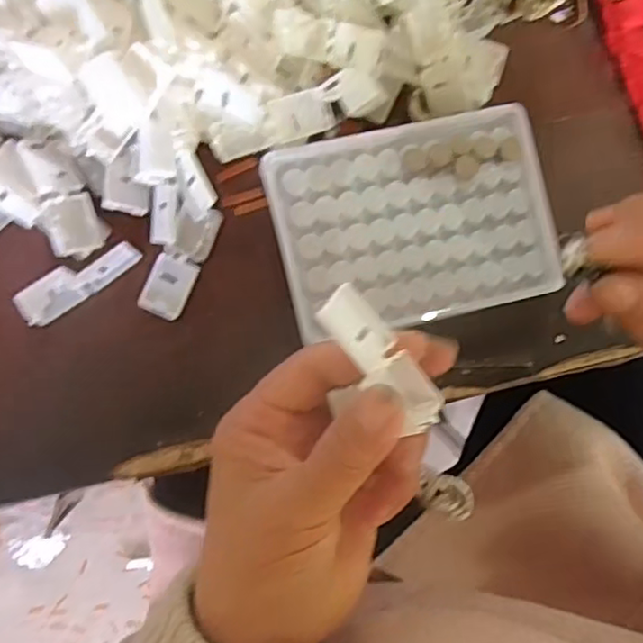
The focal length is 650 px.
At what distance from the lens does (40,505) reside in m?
1.03

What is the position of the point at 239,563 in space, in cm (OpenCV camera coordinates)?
(-2.8, 8.6, 23.2)

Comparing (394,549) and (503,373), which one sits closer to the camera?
(503,373)

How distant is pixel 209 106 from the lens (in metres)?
0.30

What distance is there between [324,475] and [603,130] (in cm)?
24.9

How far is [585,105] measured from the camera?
339 millimetres

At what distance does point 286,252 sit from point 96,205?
91mm

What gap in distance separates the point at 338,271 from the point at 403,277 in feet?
0.10

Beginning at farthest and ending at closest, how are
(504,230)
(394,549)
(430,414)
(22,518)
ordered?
(22,518), (394,549), (504,230), (430,414)

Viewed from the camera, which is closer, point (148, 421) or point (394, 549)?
point (148, 421)

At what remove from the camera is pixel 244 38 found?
0.30 m

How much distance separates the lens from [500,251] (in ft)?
1.02

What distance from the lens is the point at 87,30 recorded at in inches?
11.01

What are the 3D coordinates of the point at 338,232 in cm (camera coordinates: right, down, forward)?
(0.9, -4.2, 31.1)

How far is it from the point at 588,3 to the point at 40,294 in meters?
0.31

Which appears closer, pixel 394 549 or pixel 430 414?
pixel 430 414

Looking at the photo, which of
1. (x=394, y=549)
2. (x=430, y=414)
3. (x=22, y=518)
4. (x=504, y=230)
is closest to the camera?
(x=430, y=414)

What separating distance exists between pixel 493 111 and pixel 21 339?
10.05 inches

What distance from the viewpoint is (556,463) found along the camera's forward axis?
1.272 ft

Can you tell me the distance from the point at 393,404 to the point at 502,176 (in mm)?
160

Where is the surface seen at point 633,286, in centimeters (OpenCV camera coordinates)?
(10.4, -1.2, 20.5)

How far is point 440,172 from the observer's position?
31.1cm

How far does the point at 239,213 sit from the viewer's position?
336mm
